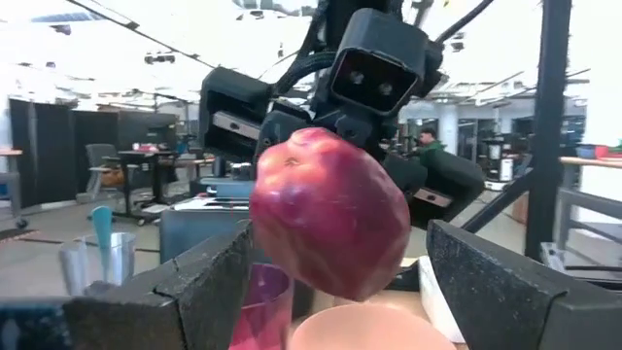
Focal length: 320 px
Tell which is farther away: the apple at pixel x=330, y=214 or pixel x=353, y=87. Pixel x=353, y=87.
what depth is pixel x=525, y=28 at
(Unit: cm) About 390.5 cm.
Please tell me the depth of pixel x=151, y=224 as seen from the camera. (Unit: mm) About 3951 mm.
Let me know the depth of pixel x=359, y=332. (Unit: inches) About 16.0 in.
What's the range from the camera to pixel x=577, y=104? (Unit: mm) About 3639 mm.
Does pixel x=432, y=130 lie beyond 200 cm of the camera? Yes.
